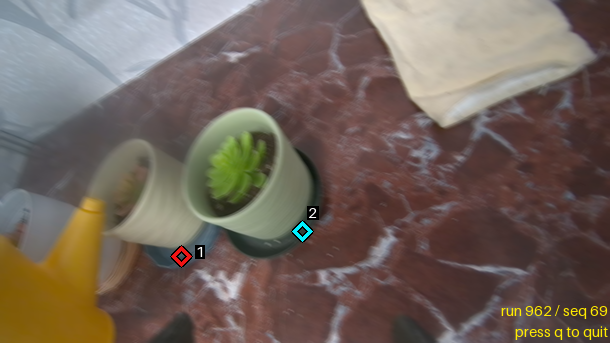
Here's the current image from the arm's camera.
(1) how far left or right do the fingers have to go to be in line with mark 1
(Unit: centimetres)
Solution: left 14.6
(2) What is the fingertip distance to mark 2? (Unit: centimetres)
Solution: 15.6
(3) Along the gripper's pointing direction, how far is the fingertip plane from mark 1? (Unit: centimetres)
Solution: 17.5
